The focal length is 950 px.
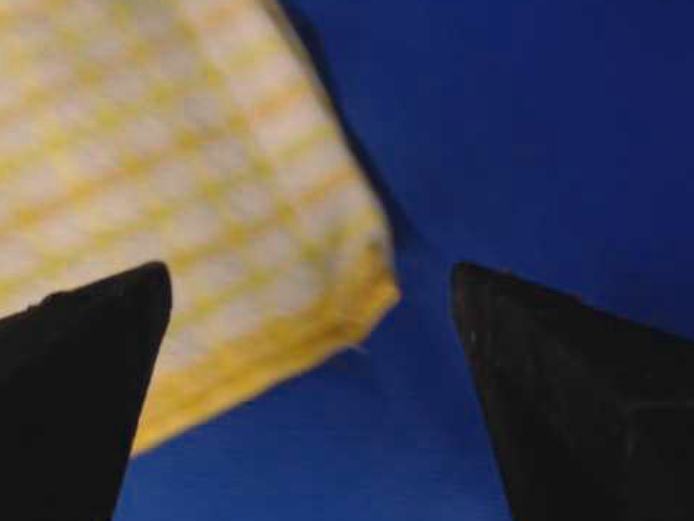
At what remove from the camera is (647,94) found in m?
0.251

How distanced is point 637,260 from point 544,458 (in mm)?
125

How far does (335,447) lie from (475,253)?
2.33 inches

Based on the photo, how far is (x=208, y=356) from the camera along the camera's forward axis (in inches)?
9.03

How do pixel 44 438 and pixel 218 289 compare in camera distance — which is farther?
pixel 218 289

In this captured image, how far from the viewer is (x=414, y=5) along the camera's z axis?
258 millimetres

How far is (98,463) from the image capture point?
0.123 meters

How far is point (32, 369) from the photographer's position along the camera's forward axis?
3.85 inches

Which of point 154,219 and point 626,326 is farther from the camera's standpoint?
point 154,219

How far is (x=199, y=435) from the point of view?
0.736ft

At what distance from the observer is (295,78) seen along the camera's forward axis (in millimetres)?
250

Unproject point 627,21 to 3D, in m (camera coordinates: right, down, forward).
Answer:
(0.075, -0.065, 0.257)

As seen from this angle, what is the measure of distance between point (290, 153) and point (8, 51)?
82mm

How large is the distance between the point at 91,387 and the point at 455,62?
166 millimetres

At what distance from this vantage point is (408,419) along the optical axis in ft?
0.741

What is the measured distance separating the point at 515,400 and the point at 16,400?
0.067 m

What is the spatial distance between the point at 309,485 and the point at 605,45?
0.455 ft

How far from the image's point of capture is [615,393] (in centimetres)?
9.3

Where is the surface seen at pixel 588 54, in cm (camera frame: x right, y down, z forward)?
(6.4, -5.5, 25.4)

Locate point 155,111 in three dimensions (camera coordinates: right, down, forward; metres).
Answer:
(-0.050, -0.039, 0.247)

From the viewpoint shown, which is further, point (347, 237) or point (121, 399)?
point (347, 237)

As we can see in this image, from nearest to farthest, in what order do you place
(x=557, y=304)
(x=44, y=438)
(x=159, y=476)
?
(x=44, y=438) → (x=557, y=304) → (x=159, y=476)

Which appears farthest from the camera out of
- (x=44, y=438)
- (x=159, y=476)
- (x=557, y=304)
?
(x=159, y=476)
